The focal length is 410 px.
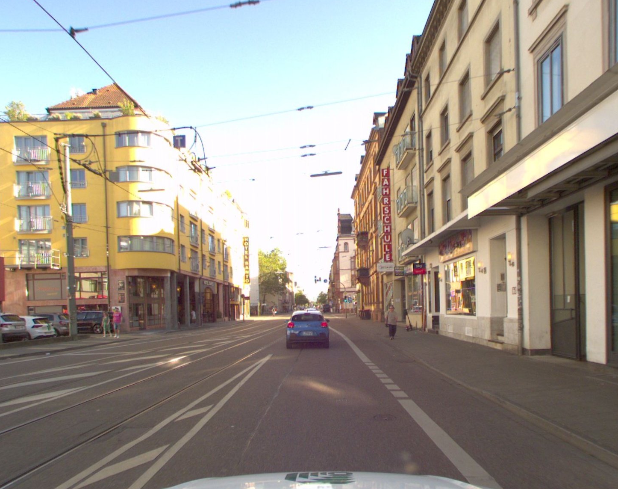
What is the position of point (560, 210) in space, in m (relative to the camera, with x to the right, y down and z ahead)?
(6.22, -0.79, 10.42)

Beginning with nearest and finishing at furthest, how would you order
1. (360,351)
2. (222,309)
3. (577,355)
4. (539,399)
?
1. (539,399)
2. (577,355)
3. (360,351)
4. (222,309)

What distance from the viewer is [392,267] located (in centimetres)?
2915

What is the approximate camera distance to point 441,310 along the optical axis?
18252 mm

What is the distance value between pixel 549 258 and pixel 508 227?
1.58 metres

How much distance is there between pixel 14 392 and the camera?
309 inches

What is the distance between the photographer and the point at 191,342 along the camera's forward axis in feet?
65.0

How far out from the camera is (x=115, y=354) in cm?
1509

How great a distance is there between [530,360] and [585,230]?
3.22 m

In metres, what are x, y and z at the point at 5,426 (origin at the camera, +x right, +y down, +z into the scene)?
(-4.19, 2.46, 5.44)

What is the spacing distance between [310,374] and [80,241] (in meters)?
31.0

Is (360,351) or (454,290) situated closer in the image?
(360,351)

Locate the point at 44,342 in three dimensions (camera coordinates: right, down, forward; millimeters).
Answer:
(-13864, 5092, 21380)

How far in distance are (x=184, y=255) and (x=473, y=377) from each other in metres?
34.5

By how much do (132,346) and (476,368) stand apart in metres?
14.9

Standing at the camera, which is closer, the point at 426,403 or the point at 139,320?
the point at 426,403

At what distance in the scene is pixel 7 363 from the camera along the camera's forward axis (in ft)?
43.7

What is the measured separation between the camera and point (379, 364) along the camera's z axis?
11.0 metres

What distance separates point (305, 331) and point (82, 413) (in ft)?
32.5

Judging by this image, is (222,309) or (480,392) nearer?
(480,392)

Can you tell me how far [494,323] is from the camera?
1282cm

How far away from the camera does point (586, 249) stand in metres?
8.34

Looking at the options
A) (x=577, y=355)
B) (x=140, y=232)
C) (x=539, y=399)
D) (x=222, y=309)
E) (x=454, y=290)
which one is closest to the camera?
(x=539, y=399)
